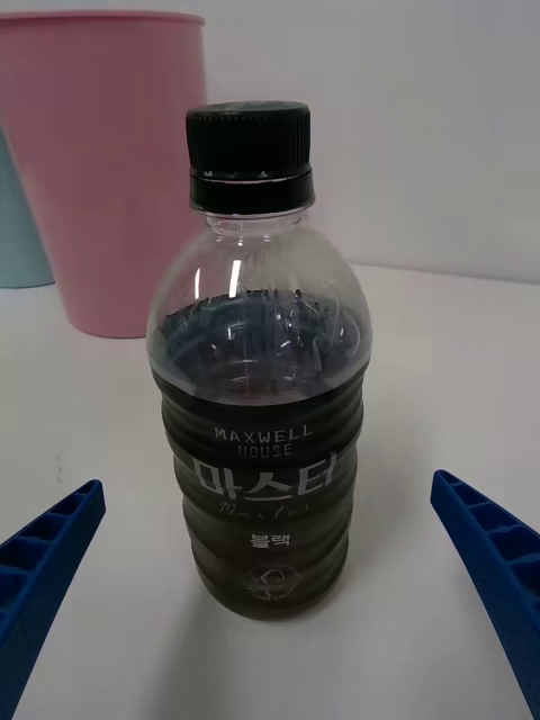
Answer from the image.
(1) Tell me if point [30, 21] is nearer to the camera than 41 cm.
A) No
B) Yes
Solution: B
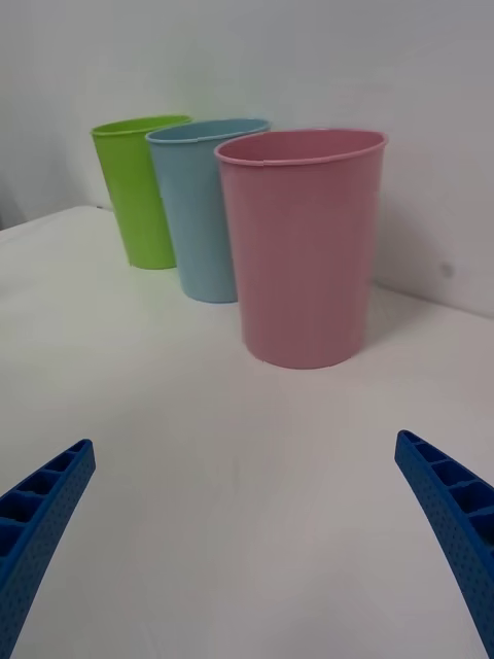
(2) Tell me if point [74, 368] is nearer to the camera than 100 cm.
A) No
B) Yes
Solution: B
